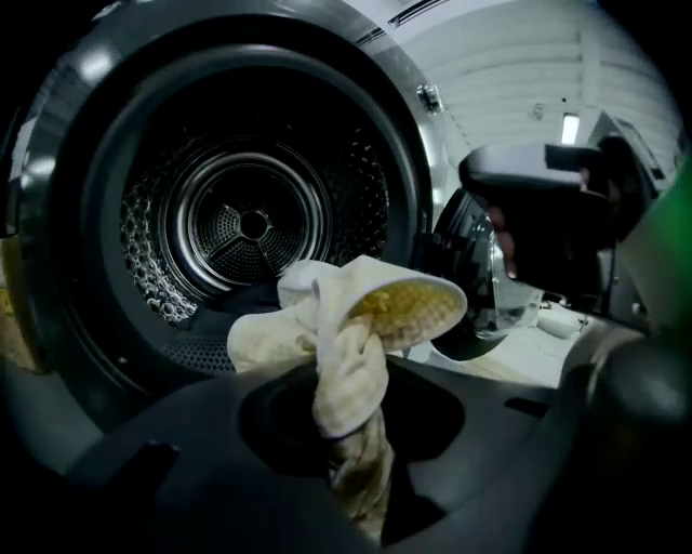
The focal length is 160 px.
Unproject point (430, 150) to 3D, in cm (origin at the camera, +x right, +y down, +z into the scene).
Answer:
(14.3, -21.1, 21.9)

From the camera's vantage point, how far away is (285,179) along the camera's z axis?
509mm

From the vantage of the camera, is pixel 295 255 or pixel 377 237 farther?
pixel 295 255

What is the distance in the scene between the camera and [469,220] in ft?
0.764

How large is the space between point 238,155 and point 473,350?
0.867m

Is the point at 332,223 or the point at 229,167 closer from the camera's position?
the point at 229,167

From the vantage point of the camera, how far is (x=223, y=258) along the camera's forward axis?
47.2 centimetres

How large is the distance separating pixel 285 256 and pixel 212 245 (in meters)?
0.263

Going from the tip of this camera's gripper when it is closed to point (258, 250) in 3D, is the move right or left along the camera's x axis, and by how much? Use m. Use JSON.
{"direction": "left", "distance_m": 0.319}

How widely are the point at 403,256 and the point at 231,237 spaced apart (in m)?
0.527

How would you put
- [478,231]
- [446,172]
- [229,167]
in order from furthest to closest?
1. [229,167]
2. [446,172]
3. [478,231]

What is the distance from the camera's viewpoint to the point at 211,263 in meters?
0.452

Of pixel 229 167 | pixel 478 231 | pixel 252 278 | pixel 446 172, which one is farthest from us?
pixel 252 278

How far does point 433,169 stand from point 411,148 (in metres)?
0.058

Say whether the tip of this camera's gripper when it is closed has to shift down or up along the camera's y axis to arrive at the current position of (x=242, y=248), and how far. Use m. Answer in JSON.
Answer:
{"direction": "up", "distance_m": 0.147}

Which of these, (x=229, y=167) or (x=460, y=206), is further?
(x=229, y=167)

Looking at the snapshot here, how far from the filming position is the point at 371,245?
1.611ft

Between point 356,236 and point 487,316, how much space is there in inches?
16.96

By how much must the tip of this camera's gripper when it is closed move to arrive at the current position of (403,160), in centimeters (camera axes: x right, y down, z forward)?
(7.6, -22.2, 9.4)

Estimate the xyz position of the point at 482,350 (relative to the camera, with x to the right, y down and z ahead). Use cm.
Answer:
(36.2, 19.9, 33.8)

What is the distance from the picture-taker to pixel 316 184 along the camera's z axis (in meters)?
0.550

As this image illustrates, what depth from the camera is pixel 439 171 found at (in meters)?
0.256

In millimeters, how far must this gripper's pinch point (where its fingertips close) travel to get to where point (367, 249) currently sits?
421

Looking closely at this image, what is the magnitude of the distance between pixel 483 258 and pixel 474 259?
1.9cm

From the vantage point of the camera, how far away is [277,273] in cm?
60.1

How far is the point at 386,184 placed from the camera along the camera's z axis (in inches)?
10.03

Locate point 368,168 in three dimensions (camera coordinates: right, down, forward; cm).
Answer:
(5.8, -28.5, 38.6)
